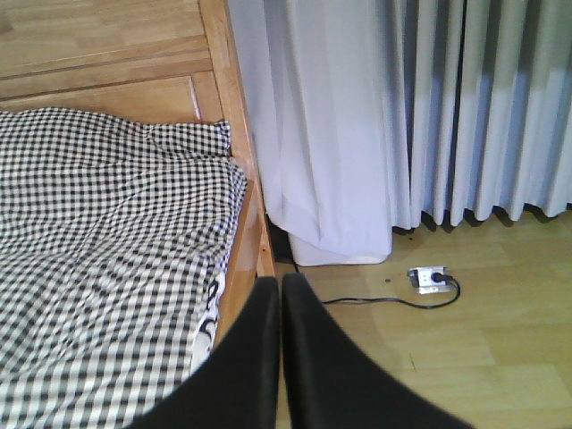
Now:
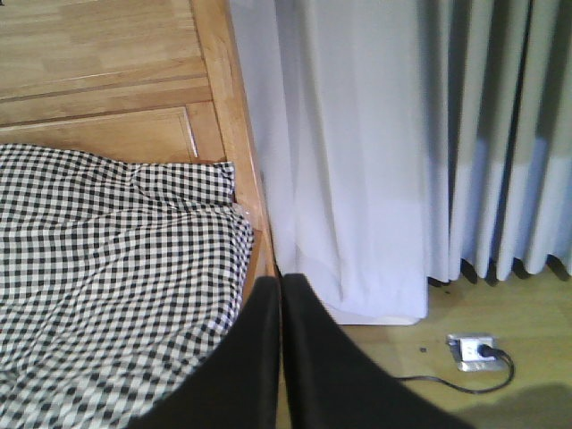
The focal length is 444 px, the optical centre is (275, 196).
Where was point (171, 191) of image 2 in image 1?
[179, 145]
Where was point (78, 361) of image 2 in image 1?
[122, 246]
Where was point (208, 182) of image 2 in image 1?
[209, 138]
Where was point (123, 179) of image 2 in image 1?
[141, 135]
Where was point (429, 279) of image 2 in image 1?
[394, 227]
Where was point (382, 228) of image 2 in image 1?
[352, 178]
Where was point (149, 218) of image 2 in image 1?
[164, 162]
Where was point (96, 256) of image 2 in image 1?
[123, 189]
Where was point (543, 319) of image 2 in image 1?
[488, 255]
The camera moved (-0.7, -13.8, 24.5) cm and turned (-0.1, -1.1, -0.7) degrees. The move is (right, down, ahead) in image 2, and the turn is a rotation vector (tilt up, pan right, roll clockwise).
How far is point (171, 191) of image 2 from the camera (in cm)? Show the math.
In image 1: (179, 145)
Lens distortion: small
Corrected for the turn = (179, 145) rotated by (0.1, 1.1, 0.7) degrees = (188, 143)
Shift in y = 143 − 191 = -48 px
Pixels from centre = 143 − 196 = -53 px
Depth = (focal length × move down − pixels from centre × move ahead) ÷ shift = (444 × (-13.8) − (-53) × 24.5) ÷ (-48) = (-6127.2 − (-1298.5)) ÷ (-48) = -4828.7 ÷ (-48) = 100.6 cm
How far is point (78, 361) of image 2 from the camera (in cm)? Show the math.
In image 1: (122, 246)
Lens distortion: small
Corrected for the turn = (122, 246) rotated by (0.1, 1.1, 0.7) degrees = (131, 243)
Shift in y = 243 − 361 = -118 px
Pixels from centre = 243 − 196 = 47 px
Depth = (focal length × move down − pixels from centre × move ahead) ÷ shift = (444 × (-13.8) − 47 × 24.5) ÷ (-118) = (-6127.2 − 1151.5) ÷ (-118) = -7278.7 ÷ (-118) = 61.7 cm
